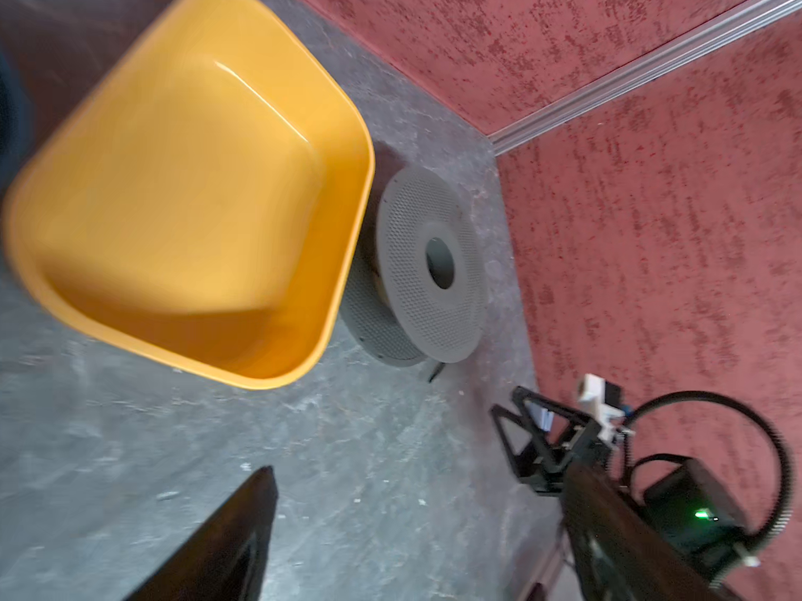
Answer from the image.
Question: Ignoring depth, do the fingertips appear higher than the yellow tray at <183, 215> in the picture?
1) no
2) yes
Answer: 1

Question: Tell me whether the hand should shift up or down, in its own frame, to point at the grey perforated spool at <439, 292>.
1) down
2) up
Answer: 1

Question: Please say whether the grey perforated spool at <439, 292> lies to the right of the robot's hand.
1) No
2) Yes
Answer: 2

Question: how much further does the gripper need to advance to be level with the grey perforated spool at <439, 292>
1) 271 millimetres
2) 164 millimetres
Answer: 1

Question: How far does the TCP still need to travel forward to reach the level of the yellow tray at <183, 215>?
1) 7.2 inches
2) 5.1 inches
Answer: 1

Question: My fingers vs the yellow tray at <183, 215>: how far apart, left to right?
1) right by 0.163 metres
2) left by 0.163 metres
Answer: 2

